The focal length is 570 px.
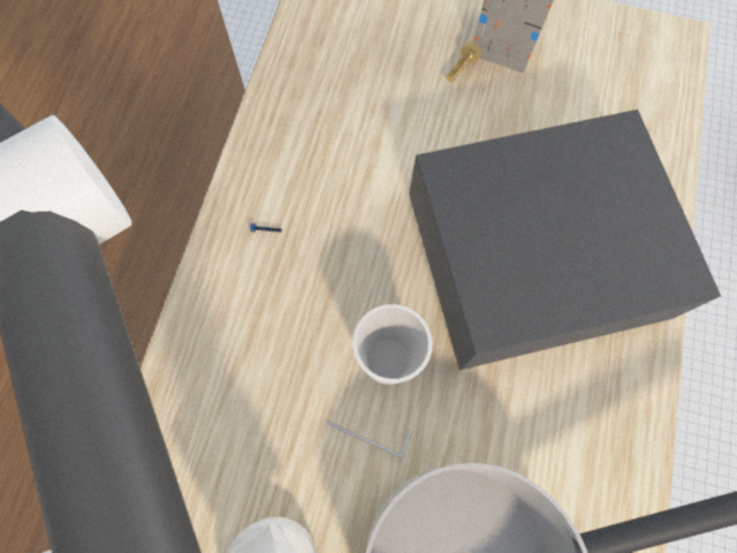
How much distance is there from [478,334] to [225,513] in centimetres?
27.8

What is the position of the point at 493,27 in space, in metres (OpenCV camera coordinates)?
(0.136, -0.271, 0.623)

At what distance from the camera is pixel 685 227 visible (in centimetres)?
51.9

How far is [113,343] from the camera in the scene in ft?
0.745

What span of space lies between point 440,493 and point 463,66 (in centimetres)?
45.9

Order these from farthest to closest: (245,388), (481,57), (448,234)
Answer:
(481,57)
(245,388)
(448,234)

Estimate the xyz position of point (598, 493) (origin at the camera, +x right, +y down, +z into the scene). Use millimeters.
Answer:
(211, 199, 527)

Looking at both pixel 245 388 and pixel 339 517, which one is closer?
pixel 339 517

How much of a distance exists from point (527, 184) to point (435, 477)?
0.282m

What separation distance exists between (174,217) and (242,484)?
535 mm

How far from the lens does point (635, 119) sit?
55.4 cm

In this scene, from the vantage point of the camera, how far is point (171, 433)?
1.766 ft

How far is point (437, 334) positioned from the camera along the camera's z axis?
1.874 feet

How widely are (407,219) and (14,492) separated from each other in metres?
0.562

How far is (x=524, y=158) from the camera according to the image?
1.768 feet

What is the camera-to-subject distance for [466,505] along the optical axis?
519 mm

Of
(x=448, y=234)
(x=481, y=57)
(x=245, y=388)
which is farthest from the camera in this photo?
(x=481, y=57)

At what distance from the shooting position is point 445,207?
52.2cm

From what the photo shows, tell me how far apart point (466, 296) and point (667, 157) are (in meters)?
0.322

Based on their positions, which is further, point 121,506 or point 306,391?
point 306,391

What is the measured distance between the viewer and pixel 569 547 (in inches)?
17.75

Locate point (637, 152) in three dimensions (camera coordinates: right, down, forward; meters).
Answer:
(0.254, -0.117, 0.542)
